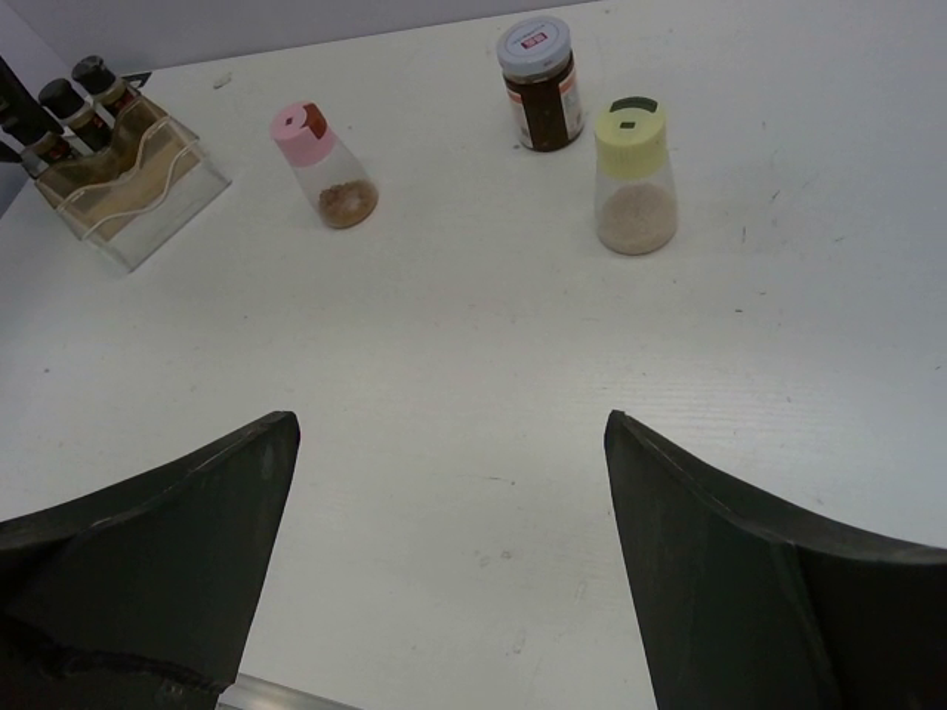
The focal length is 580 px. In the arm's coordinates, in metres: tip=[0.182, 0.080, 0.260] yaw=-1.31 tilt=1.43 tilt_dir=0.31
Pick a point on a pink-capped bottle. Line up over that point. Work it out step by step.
Pink-capped bottle: at (329, 163)
Going straight down, the gripper lands at: (581, 591)
Gap right in the image ≈ -0.182 m
Gap up in the image ≈ 0.352 m
Image right, in the arm's axes = (cos(yaw), sin(yaw)) = (cos(-1.31), sin(-1.31)) = (0.258, -0.966)
Image up, in the arm's axes = (-sin(yaw), cos(yaw)) = (0.966, 0.258)
Move = gap right × image right + gap up × image up = -0.182 × (0.258, -0.966) + 0.352 × (0.966, 0.258) = (0.293, 0.267) m
Goal = tip + move = (0.182, 0.080) + (0.293, 0.267) = (0.475, 0.347) m
Distance to move = √(0.293² + 0.267²) = 0.396 m
Lined up before the move (within 0.02 m)? 0.396 ≥ 0.02, so no
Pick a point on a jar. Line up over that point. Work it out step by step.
Jar: at (539, 85)
Going straight down, the gripper lands at: (581, 591)
Gap right in the image ≈ 0.009 m (measured in the arm's xy plane; from this camera angle, the point appears left of the landing spot)
Gap up in the image ≈ 0.382 m
Image right, in the arm's axes = (cos(yaw), sin(yaw)) = (cos(-1.31), sin(-1.31)) = (0.258, -0.966)
Image up, in the arm's axes = (-sin(yaw), cos(yaw)) = (0.966, 0.258)
Move = gap right × image right + gap up × image up = 0.009 × (0.258, -0.966) + 0.382 × (0.966, 0.258) = (0.371, 0.090) m
Goal = tip + move = (0.182, 0.080) + (0.371, 0.090) = (0.553, 0.170) m
Distance to move = √(0.371² + 0.090²) = 0.382 m
Lined up before the move (within 0.02 m)? 0.382 ≥ 0.02, so no
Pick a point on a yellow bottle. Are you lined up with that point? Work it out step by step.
Yellow bottle: at (635, 178)
Going straight down, the gripper lands at: (581, 591)
Gap right in the image ≈ 0.069 m
Gap up in the image ≈ 0.250 m
Image right, in the arm's axes = (cos(yaw), sin(yaw)) = (cos(-1.31), sin(-1.31)) = (0.258, -0.966)
Image up, in the arm's axes = (-sin(yaw), cos(yaw)) = (0.966, 0.258)
Move = gap right × image right + gap up × image up = 0.069 × (0.258, -0.966) + 0.250 × (0.966, 0.258) = (0.259, -0.002) m
Goal = tip + move = (0.182, 0.080) + (0.259, -0.002) = (0.441, 0.078) m
Distance to move = √(0.259² + (-0.002)²) = 0.259 m
Lined up (within 0.02 m)? 0.259 ≥ 0.02, so no
